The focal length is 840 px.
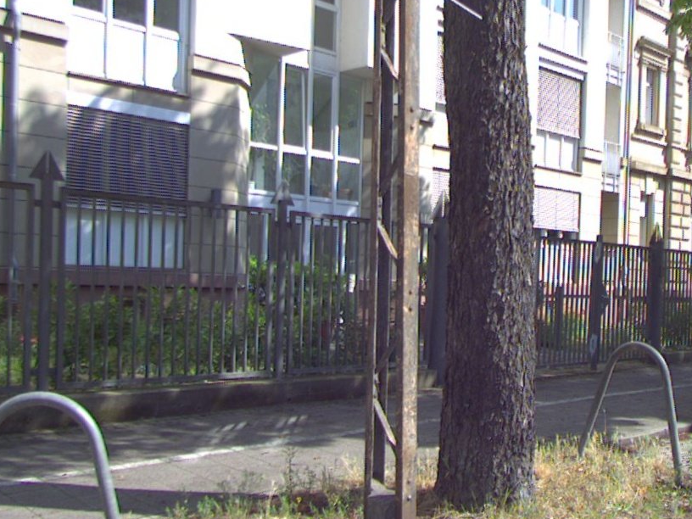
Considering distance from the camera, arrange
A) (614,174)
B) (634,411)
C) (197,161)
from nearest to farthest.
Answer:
(634,411)
(197,161)
(614,174)

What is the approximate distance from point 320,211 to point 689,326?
297 inches

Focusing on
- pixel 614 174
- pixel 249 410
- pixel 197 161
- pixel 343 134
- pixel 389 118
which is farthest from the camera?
pixel 614 174

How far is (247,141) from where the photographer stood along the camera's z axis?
16.2 metres

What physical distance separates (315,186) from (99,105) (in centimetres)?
509

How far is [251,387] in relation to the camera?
8587 millimetres

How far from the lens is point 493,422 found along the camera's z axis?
313 inches

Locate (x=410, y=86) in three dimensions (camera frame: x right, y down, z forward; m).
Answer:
(0.31, -0.79, 4.07)

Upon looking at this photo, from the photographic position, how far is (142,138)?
1443 cm

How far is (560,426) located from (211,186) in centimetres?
894

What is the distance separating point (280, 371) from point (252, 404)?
21.6 inches

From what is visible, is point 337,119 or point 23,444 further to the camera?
point 337,119

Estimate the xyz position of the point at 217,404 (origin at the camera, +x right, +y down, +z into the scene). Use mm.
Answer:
(-1253, 1375, 8326)

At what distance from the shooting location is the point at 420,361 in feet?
13.6

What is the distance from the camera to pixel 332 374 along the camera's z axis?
938 cm

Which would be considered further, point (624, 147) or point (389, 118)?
point (624, 147)

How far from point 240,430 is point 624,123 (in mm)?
19691

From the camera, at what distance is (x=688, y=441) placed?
26.1 feet

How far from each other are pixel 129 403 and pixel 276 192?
2629 millimetres

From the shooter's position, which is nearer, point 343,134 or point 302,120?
point 302,120

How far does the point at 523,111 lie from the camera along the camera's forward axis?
4.88 meters

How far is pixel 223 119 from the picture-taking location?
603 inches

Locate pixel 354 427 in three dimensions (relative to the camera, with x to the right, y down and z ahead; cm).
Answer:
(9, 146, 754)
